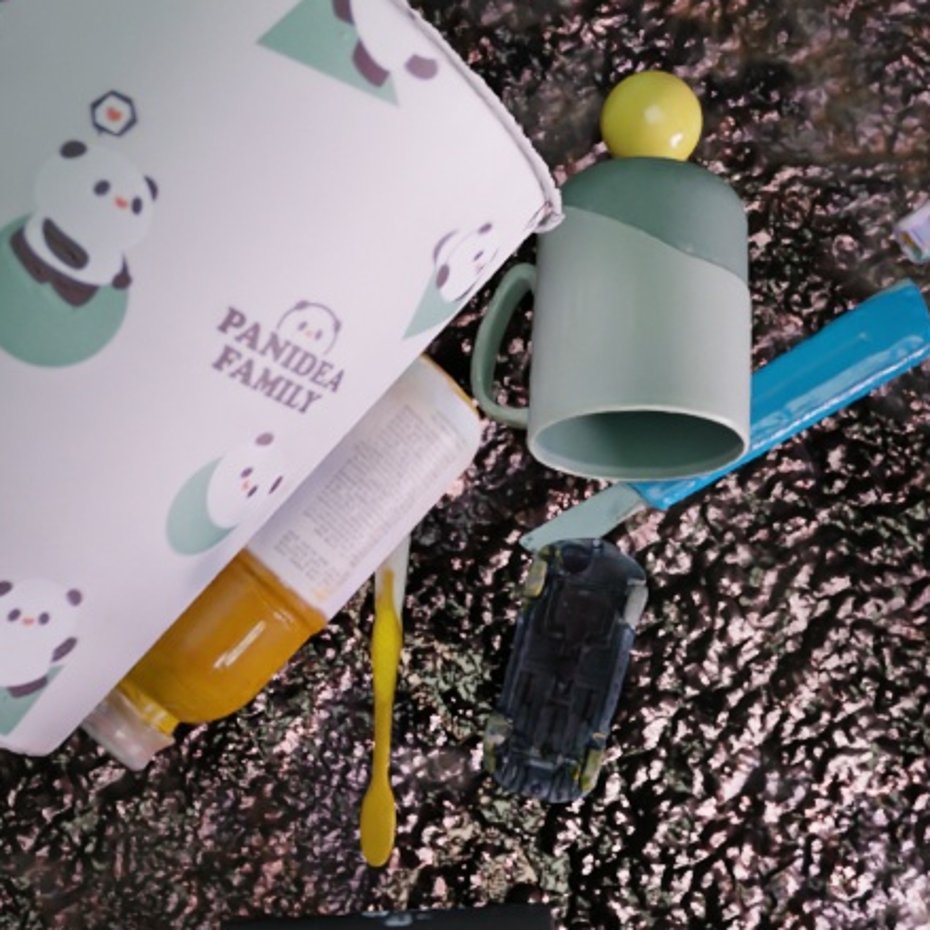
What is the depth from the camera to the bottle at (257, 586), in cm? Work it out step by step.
Edge pixels: (462, 391), (122, 762)
Actual size across the view ≈ 19.2 cm
Apparent size = √((462 − 122)² + (762 − 391)²) = 503 px
Focal length ≈ 1940 px
Distance = focal length × actual size ÷ apparent size = 1940 × 19.2 ÷ 503 = 74.1 cm
